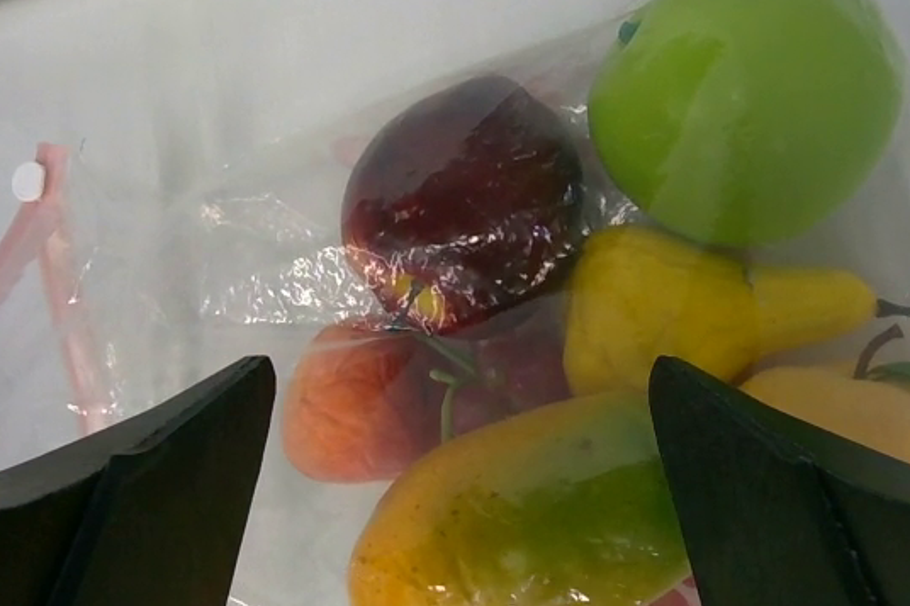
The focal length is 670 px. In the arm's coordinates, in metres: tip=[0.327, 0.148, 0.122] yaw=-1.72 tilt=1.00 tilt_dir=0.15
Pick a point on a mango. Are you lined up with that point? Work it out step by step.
Mango: pixel (503, 559)
Where the gripper would land if it went straight down: (533, 363)
Error right in the picture ≈ 0.006 m, ignoring height (the point only appears left of the landing spot because of the viewpoint)
Error up in the picture ≈ -0.044 m
Picture right, in the arm's axes = (cos(yaw), sin(yaw)) = (cos(-1.72), sin(-1.72)) = (-0.149, -0.989)
Picture up, in the arm's axes = (-sin(yaw), cos(yaw)) = (0.989, -0.149)
Move = error right × picture right + error up × picture up = 0.006 × (-0.149, -0.989) + (-0.044) × (0.989, -0.149) = (-0.044, 0.001) m
Goal = tip + move = (0.327, 0.148) + (-0.044, 0.001) = (0.283, 0.149) m
Length of the move = √((-0.044)² + 0.001²) = 0.044 m
Lined up (within 0.02 m)? 0.044 ≥ 0.02, so no
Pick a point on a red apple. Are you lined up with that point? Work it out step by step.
Red apple: pixel (462, 199)
Where the gripper would land if it went straight down: (533, 363)
Error right in the picture ≈ -0.015 m
Error up in the picture ≈ 0.046 m
Picture right, in the arm's axes = (cos(yaw), sin(yaw)) = (cos(-1.72), sin(-1.72)) = (-0.149, -0.989)
Picture up, in the arm's axes = (-sin(yaw), cos(yaw)) = (0.989, -0.149)
Move = error right × picture right + error up × picture up = -0.015 × (-0.149, -0.989) + 0.046 × (0.989, -0.149) = (0.048, 0.008) m
Goal = tip + move = (0.327, 0.148) + (0.048, 0.008) = (0.375, 0.156) m
Length of the move = √(0.048² + 0.008²) = 0.049 m
Lined up (within 0.02 m)? 0.049 ≥ 0.02, so no
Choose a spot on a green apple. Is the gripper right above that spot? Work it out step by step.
Green apple: pixel (744, 102)
Where the gripper would land if it went straight down: (533, 363)
Error right in the picture ≈ 0.060 m
Error up in the picture ≈ 0.063 m
Picture right, in the arm's axes = (cos(yaw), sin(yaw)) = (cos(-1.72), sin(-1.72)) = (-0.149, -0.989)
Picture up, in the arm's axes = (-sin(yaw), cos(yaw)) = (0.989, -0.149)
Move = error right × picture right + error up × picture up = 0.060 × (-0.149, -0.989) + 0.063 × (0.989, -0.149) = (0.053, -0.069) m
Goal = tip + move = (0.327, 0.148) + (0.053, -0.069) = (0.380, 0.079) m
Length of the move = √(0.053² + (-0.069)²) = 0.087 m
Lined up (within 0.02 m)? 0.087 ≥ 0.02, so no
